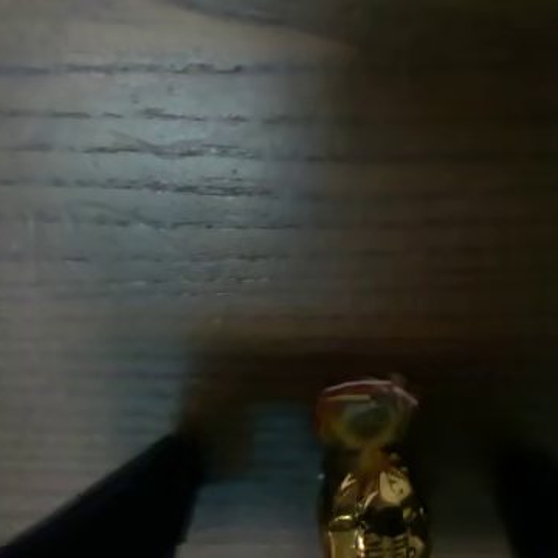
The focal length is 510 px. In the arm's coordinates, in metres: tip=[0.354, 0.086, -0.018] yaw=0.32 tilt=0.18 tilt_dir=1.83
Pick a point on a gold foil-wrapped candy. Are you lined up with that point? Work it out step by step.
Gold foil-wrapped candy: at (369, 481)
Where the gripper would land: (352, 439)
Gap right in the picture ≈ 0.003 m
Gap up in the picture ≈ 0.001 m
Picture right, in the arm's axes = (cos(yaw), sin(yaw)) = (cos(0.32), sin(0.32)) = (0.949, 0.315)
Picture up, in the arm's axes = (-sin(yaw), cos(yaw)) = (-0.315, 0.949)
Move = gap right × picture right + gap up × picture up = 0.003 × (0.949, 0.315) + 0.001 × (-0.315, 0.949) = (0.003, 0.002) m
New position = tip + move = (0.354, 0.086) + (0.003, 0.002) = (0.357, 0.088) m
Distance to move = √(0.003² + 0.002²) = 0.004 m
Lined up (within 0.02 m)? 0.004 < 0.02, so yes
